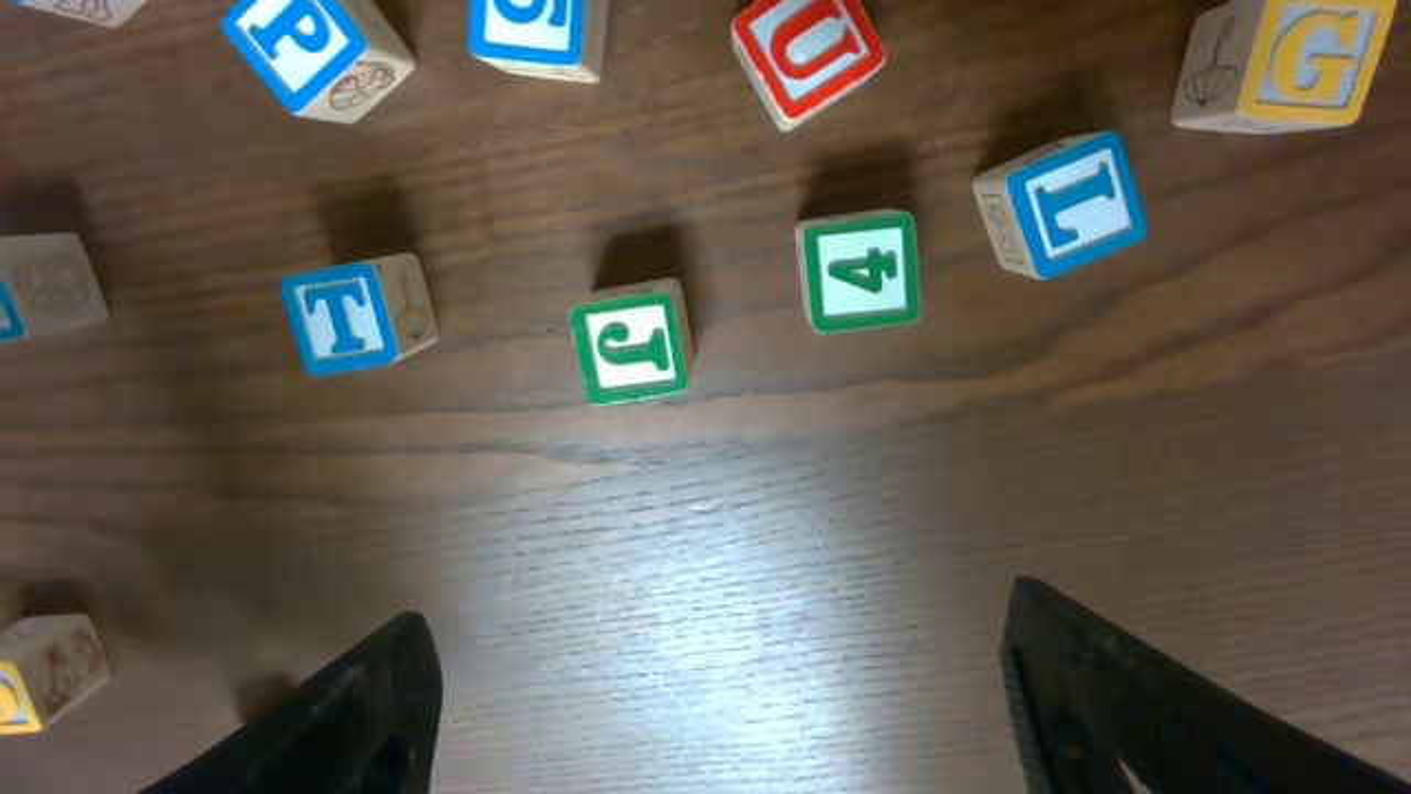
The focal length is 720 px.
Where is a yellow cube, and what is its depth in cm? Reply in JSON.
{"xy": [56, 671], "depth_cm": 26.5}
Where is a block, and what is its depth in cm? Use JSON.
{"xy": [810, 54], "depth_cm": 18.0}
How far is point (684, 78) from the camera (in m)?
0.211
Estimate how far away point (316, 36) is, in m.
0.186
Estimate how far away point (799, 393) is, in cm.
23.6
